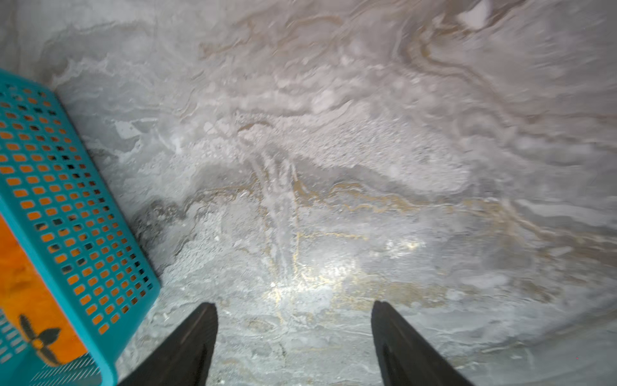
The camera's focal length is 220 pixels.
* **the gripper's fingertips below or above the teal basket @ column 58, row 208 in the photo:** Below.
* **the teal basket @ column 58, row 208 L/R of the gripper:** Left.
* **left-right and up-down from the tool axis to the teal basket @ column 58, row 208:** Left 244 mm, down 23 mm.
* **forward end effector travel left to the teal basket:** 122 mm.
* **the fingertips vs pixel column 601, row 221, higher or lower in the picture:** Lower.
